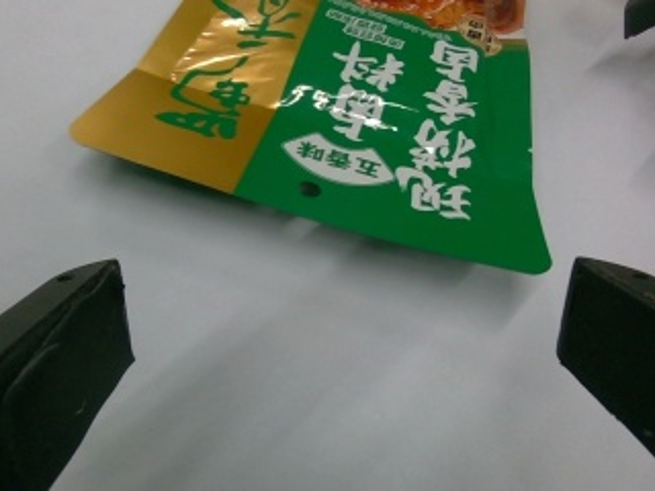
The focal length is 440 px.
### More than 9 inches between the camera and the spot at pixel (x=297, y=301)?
No.

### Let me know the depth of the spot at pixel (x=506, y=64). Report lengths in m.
0.208 meters.

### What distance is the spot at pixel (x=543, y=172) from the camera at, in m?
0.197 meters.

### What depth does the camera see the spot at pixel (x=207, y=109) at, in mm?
164 millimeters.

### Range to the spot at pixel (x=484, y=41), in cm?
20.9 centimeters.

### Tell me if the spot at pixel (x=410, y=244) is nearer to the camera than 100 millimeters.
No.

